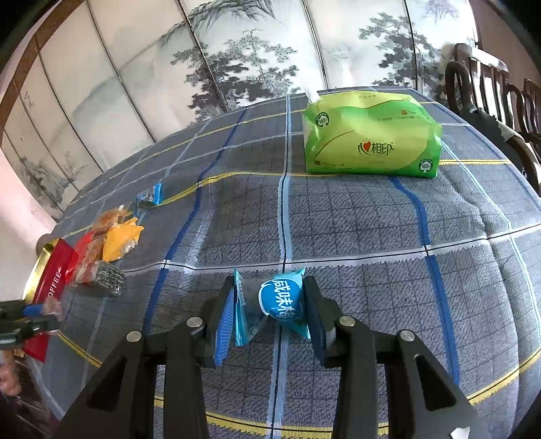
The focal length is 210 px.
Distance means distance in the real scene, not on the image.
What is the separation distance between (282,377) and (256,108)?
49.6cm

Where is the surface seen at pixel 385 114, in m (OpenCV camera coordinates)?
(0.102, -0.101, 0.141)

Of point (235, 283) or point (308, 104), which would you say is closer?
point (235, 283)

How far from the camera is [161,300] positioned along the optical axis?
149 millimetres

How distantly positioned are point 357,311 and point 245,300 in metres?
0.065

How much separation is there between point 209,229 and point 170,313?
0.083 metres

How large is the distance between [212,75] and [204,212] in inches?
34.18

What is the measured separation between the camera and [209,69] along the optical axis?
27.31 inches

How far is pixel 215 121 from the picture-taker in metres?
0.448

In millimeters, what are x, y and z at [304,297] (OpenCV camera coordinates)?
(18, 35, 102)

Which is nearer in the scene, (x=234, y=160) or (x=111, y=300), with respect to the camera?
(x=111, y=300)

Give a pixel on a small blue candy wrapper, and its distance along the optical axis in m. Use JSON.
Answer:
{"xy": [281, 301], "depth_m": 0.100}

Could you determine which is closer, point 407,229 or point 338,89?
point 407,229

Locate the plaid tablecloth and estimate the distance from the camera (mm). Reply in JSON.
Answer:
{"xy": [338, 220], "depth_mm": 144}

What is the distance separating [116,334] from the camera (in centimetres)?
13.8

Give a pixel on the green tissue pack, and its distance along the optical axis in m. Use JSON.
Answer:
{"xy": [372, 135], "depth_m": 0.148}

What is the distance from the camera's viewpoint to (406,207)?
130 mm

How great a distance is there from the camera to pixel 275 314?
0.099m

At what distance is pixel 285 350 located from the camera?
0.104 metres

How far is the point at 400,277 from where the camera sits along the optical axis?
11.0 cm
